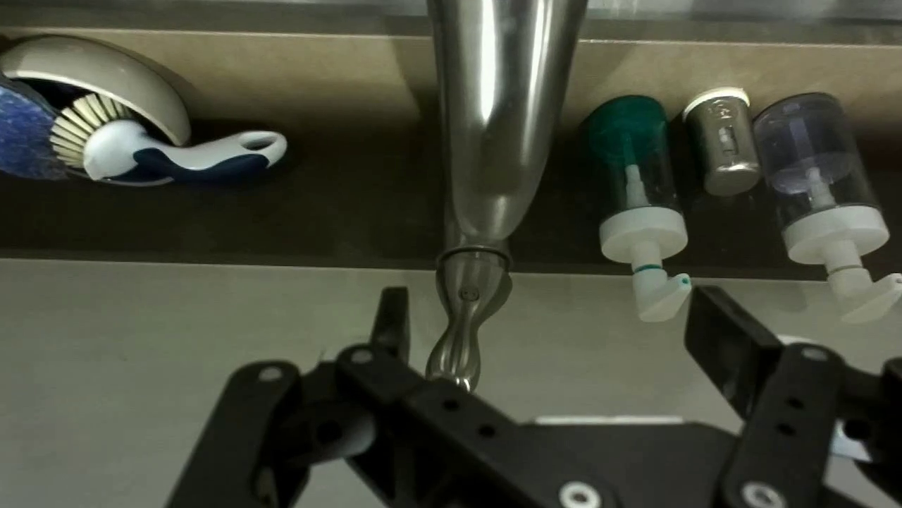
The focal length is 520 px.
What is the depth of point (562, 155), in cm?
45.0
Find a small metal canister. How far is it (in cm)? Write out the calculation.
Location: (723, 140)
Opposite edges: (710, 90), (741, 193)
Size in the image = sqrt((741 - 710)**2 + (193 - 90)**2) = 108 px
Real size ~ 7.9 cm
Depth = focal length * real size / size in the image = 520 * 7.9 / 108 = 38.0 cm
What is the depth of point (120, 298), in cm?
44.8
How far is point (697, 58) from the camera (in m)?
0.36
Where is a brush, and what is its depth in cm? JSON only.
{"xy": [182, 155], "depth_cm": 39.0}
